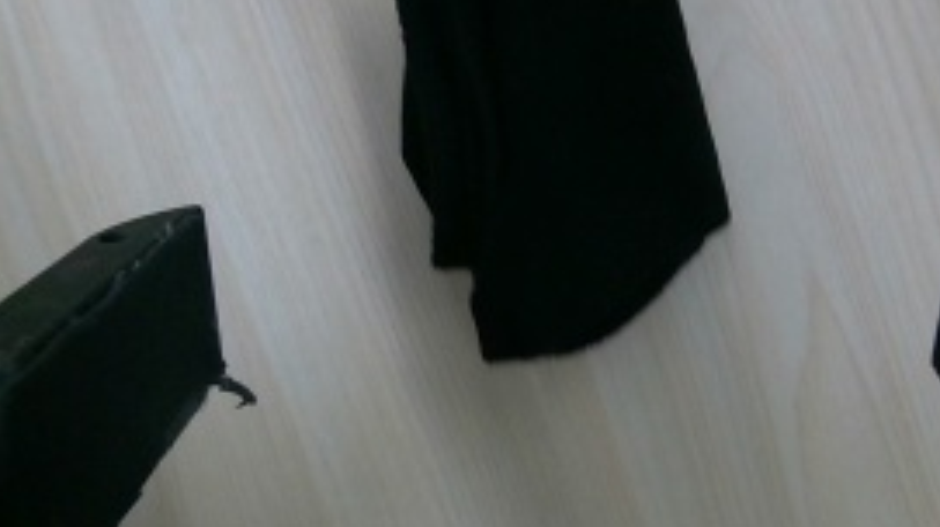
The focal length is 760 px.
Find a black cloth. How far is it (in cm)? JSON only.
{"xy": [556, 126], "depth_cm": 19.1}
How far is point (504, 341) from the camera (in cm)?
19.8
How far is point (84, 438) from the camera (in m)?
0.065
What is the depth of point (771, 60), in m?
0.214
